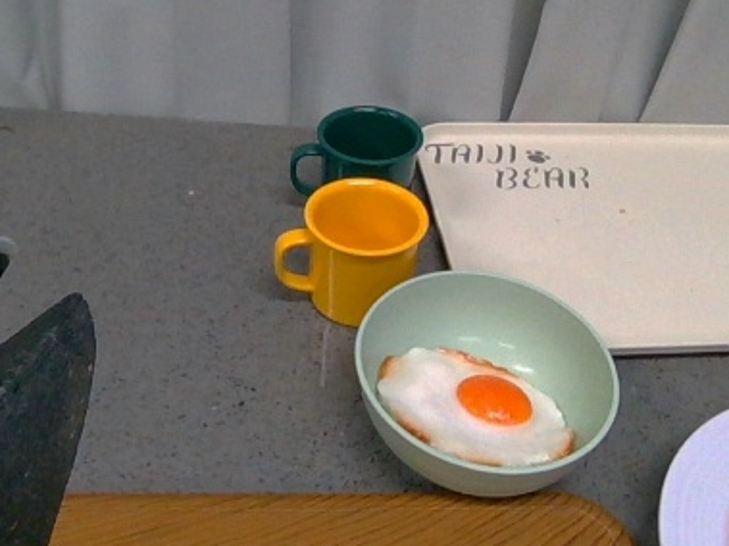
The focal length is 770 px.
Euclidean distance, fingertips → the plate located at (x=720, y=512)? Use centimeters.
34.2 cm.

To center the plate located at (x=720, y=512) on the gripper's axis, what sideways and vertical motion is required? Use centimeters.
Right 17.2 cm and down 25.0 cm.

